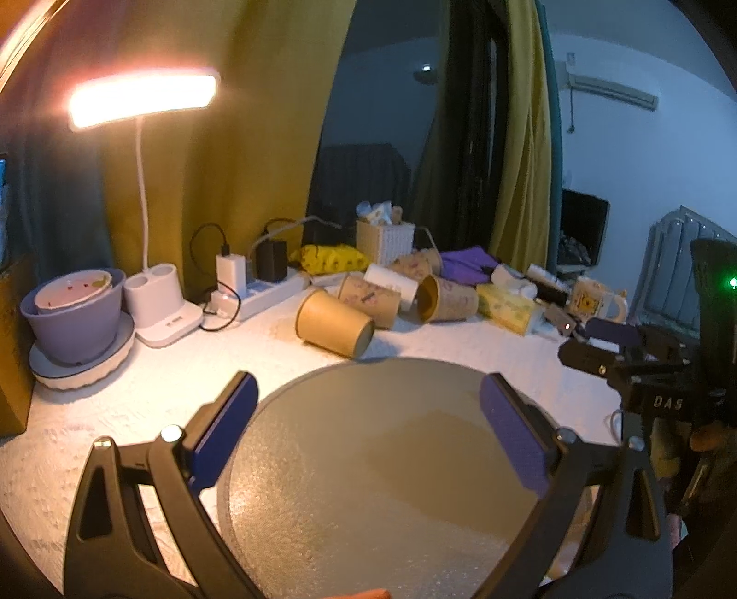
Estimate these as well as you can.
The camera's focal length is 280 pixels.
The estimated depth of the spot at [194, 434] from the camera is 6.8 centimeters.
The depth of the spot at [465, 360] minus the depth of the spot at [366, 500] comes out to 18.1 centimeters.
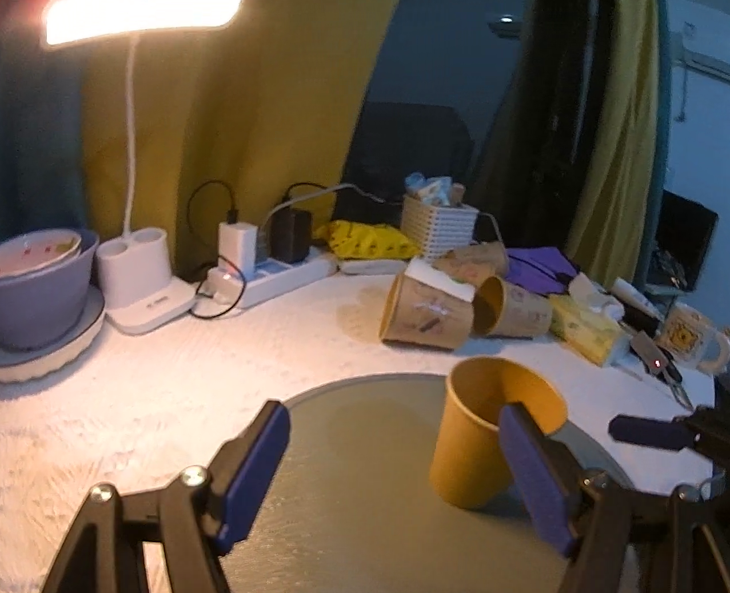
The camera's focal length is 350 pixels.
The estimated depth of the spot at [402, 576] from the camera is 13.7 centimeters.
The depth of the spot at [211, 271] minus the depth of the spot at [393, 458] comes out to 17.6 centimeters.
